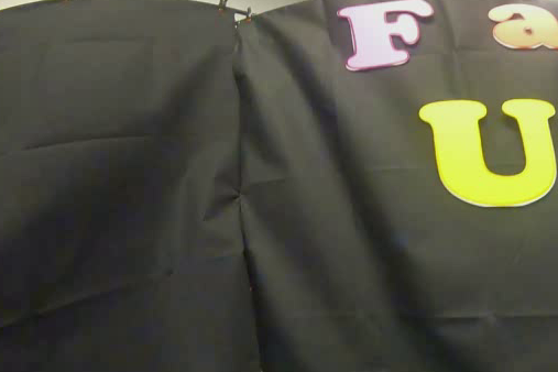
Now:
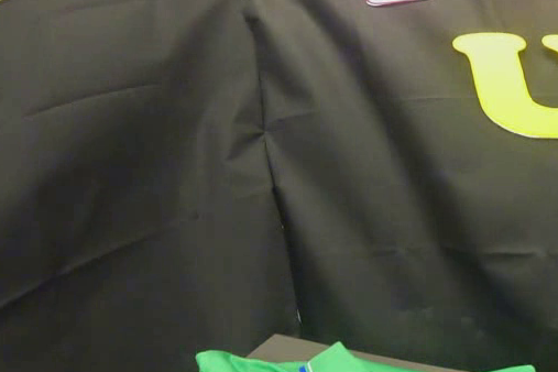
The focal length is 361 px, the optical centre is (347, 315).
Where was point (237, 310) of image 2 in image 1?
[204, 365]
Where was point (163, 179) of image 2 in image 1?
[144, 233]
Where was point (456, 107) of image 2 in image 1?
[416, 178]
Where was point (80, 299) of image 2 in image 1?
[59, 338]
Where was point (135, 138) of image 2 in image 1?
[123, 190]
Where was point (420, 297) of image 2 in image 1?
[376, 358]
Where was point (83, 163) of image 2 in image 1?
[74, 208]
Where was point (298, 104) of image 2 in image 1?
[273, 169]
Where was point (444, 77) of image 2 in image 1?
[408, 147]
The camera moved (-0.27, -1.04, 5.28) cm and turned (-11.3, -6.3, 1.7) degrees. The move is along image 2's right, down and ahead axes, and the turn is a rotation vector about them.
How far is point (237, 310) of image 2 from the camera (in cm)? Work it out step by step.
Same point in image 1: (204, 365)
Lens distortion: too large to triangulate
Depth ~ 78.0 cm
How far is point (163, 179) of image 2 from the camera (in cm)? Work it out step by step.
Same point in image 1: (144, 233)
Lens distortion: too large to triangulate
Depth ~ 57.7 cm
